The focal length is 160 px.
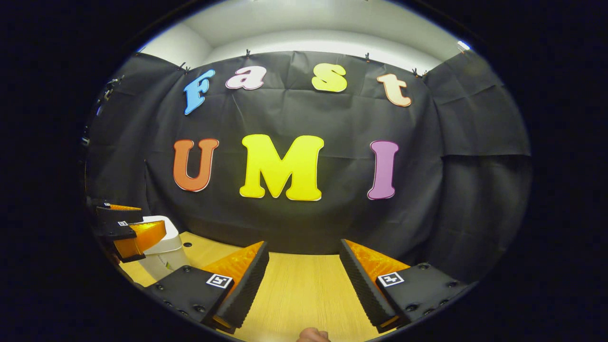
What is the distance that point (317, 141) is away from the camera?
0.644 m

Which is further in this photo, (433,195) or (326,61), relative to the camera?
(326,61)

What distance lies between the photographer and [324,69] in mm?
687

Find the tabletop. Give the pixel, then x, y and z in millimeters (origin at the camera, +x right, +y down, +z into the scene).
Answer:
(187, 244), at (-658, 430, 571)

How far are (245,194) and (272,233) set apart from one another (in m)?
0.249

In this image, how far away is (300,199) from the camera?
2.119 feet

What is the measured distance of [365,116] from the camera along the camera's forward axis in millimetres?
655

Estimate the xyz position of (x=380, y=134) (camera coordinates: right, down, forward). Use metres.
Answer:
(0.358, -0.228, 0.638)

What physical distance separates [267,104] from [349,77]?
511mm

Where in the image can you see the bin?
(164, 247)

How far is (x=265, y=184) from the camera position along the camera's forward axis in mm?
649

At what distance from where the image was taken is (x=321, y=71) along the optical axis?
0.687 meters

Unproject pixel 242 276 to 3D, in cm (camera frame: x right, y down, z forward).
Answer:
(-4.4, 7.8, 7.7)

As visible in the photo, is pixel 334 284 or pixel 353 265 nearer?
pixel 353 265

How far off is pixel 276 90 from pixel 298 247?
0.939 metres

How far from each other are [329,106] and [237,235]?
2.869 ft

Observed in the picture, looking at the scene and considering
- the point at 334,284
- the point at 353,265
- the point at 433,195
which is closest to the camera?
the point at 353,265

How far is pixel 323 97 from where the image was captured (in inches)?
26.60

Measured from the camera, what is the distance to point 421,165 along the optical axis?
0.617 m
